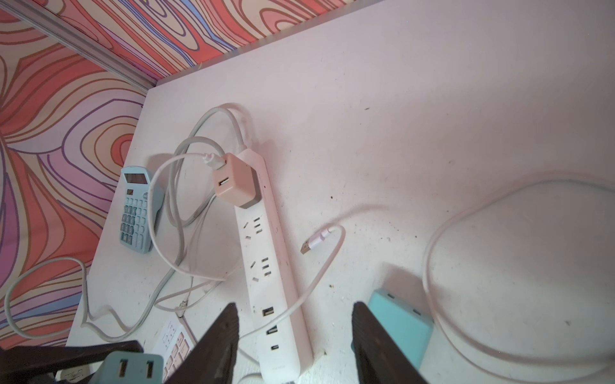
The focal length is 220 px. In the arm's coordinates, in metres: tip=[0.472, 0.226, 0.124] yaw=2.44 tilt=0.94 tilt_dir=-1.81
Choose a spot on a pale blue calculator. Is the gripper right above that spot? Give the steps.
Pale blue calculator: at (135, 237)
Going straight down, the gripper lands at: (364, 296)
Error right in the picture: about -0.408 m
Error up in the picture: about 0.073 m
Picture right, in the arm's axes = (cos(yaw), sin(yaw)) = (cos(2.44), sin(2.44)) = (-0.764, 0.645)
Picture up, in the arm's axes = (-sin(yaw), cos(yaw)) = (-0.645, -0.764)
Move = error right * picture right + error up * picture up = -0.408 * (-0.764, 0.645) + 0.073 * (-0.645, -0.764) = (0.265, -0.319) m
Goal = tip + move = (0.472, 0.226) + (0.265, -0.319) = (0.737, -0.093) m
Distance to move = sqrt(0.265^2 + (-0.319)^2) = 0.415 m
Lined up (within 0.02 m)? 0.415 >= 0.02, so no
